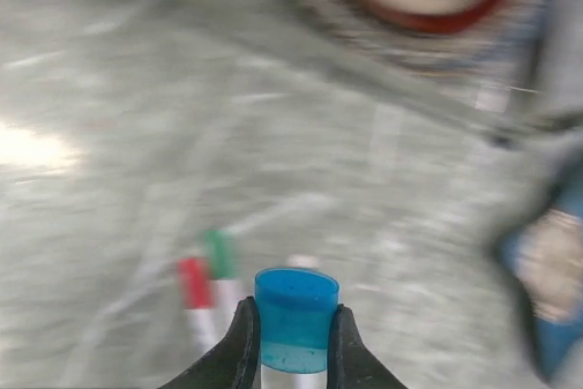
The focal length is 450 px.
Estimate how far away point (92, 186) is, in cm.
24.3
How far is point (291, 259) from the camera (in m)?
0.305
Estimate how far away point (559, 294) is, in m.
0.442
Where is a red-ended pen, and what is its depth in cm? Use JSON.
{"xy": [195, 286], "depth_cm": 26.7}
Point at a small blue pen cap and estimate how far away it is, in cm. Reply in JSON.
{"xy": [296, 298], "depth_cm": 12.9}
